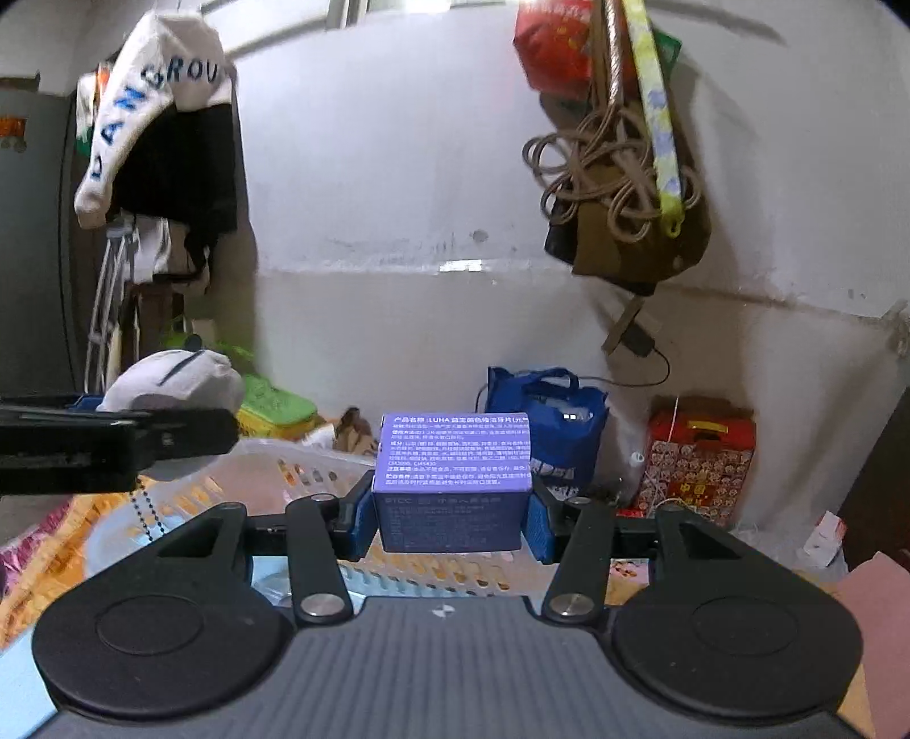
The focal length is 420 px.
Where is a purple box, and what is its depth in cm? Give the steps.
Location: (453, 478)
Opposite edges: (373, 483), (530, 483)
Apparent size = 530 - 373 = 157 px
Physical size ≈ 4.5 cm
Distance = focal length * physical size / apparent size = 420 * 4.5 / 157 = 12.0 cm
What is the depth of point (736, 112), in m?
0.62
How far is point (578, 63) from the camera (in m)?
0.56
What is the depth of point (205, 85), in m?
0.82
